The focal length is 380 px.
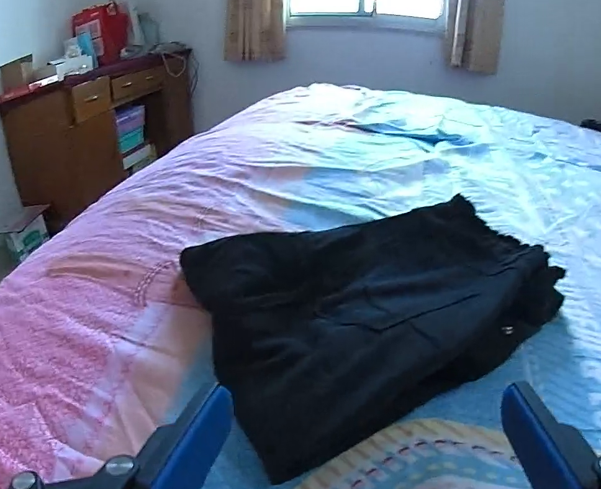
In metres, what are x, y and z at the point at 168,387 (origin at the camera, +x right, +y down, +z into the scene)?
(-0.097, 0.097, 0.245)

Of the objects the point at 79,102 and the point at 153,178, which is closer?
the point at 153,178

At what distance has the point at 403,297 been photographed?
27.5 cm

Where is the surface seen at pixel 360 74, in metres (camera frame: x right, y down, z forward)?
(0.325, -1.036, 2.121)

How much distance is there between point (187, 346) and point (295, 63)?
2.240 metres

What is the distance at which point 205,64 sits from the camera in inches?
88.95

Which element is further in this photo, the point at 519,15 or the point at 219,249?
the point at 519,15

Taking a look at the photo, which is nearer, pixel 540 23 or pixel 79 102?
pixel 79 102

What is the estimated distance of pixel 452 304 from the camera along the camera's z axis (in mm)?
255

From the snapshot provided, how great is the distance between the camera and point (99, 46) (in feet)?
5.847

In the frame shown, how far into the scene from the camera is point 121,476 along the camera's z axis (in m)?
0.065

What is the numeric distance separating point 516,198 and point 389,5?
6.616ft

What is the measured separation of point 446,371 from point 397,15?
2319 millimetres

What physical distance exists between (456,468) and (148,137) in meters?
2.355

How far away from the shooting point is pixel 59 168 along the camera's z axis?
1491 millimetres

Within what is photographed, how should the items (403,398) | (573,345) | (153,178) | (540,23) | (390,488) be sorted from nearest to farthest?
1. (390,488)
2. (403,398)
3. (573,345)
4. (153,178)
5. (540,23)

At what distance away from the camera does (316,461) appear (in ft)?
0.654

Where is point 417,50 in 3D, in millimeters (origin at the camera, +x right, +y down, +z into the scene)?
(639, -1168, 1969)

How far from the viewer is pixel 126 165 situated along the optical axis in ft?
6.234

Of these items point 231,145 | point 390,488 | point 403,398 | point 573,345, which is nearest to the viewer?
point 390,488

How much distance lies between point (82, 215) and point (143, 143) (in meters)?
1.746

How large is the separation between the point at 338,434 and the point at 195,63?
8.426 ft

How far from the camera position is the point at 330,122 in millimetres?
833
